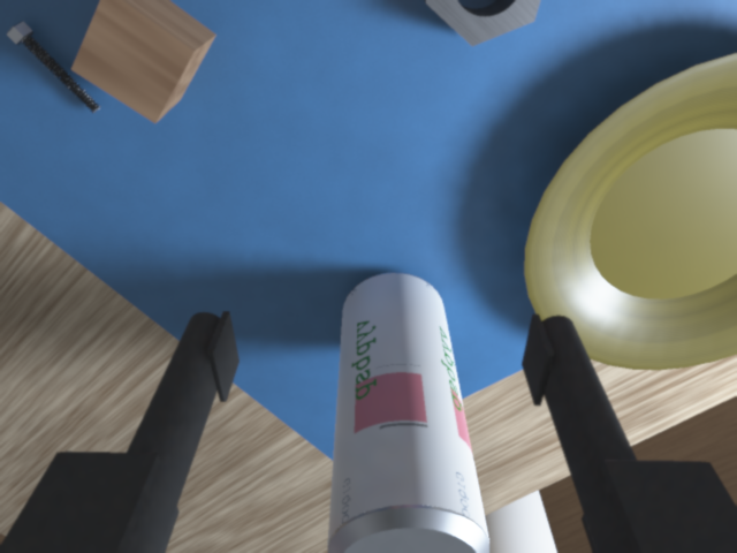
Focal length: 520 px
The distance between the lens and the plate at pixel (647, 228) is 24.6cm.
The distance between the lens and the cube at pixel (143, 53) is 17.7cm.
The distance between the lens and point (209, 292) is 27.2cm.
